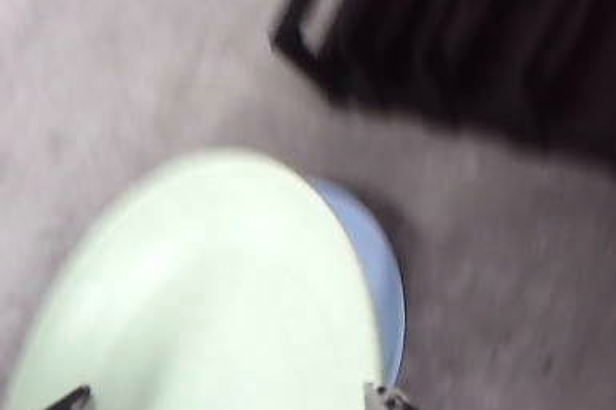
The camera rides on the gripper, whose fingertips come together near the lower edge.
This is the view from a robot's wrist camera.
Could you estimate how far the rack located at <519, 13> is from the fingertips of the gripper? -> About 37.6 cm
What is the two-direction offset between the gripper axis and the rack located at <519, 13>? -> Right 16.2 cm / up 5.6 cm
